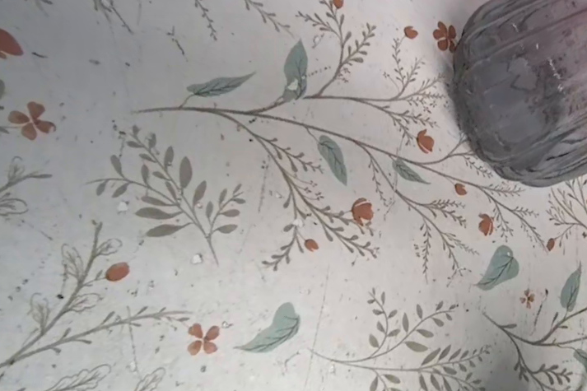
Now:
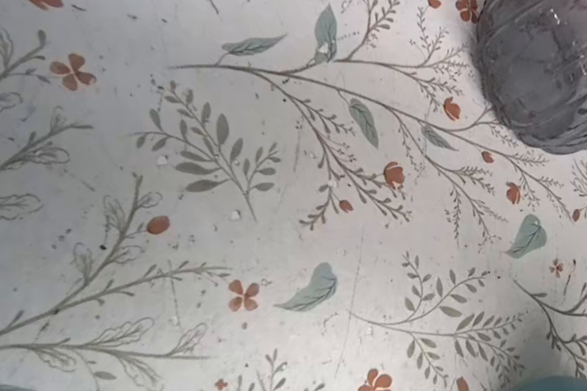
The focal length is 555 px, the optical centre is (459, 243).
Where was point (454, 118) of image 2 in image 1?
[427, 150]
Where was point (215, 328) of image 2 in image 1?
[173, 372]
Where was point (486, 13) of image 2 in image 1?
[465, 44]
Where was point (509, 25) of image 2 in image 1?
[489, 58]
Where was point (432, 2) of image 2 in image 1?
[409, 32]
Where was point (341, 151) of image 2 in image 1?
[308, 190]
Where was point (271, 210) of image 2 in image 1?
[233, 252]
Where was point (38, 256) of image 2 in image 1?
out of view
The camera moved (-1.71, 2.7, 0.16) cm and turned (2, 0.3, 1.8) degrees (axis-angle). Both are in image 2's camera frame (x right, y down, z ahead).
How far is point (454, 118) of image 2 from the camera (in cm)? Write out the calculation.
Match in image 1: (427, 150)
Lens distortion: small, but non-square pixels can throw off triangulation
Depth ≈ 29.5 cm
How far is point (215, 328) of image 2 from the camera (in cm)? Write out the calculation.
Match in image 1: (173, 372)
Lens distortion: small, but non-square pixels can throw off triangulation
Depth ≈ 20.8 cm
